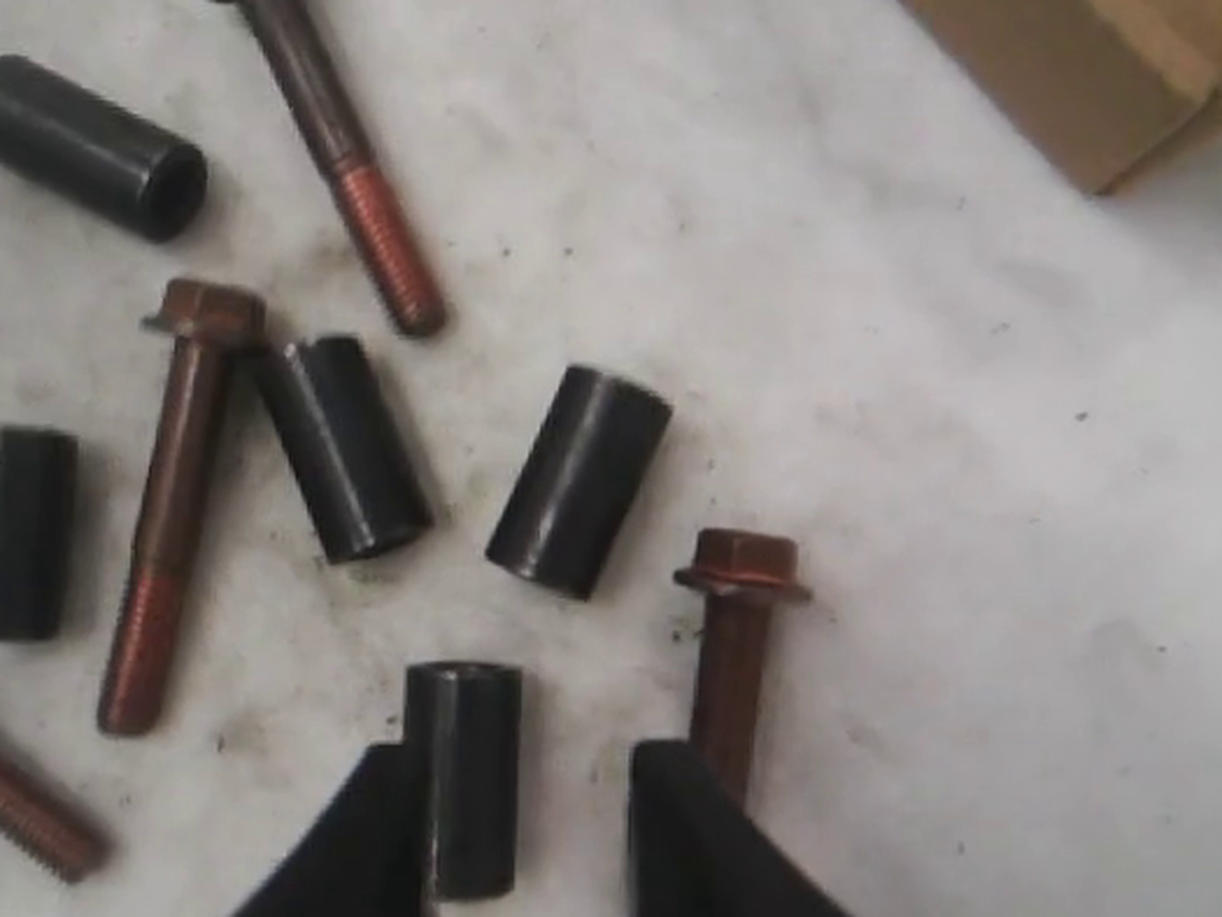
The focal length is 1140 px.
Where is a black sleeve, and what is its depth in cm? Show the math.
Location: (462, 776)
Edge pixels: (463, 662), (463, 901)
Span in the image = 901 − 662 = 239 px
Physical span ≈ 3.4 cm
Distance = focal length × physical span / span in the image = 1140 × 3.4 / 239 = 16.2 cm
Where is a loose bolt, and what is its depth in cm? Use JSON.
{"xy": [736, 641], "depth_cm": 16.9}
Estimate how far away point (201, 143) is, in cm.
19.2
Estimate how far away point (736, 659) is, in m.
0.169
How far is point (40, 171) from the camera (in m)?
0.179
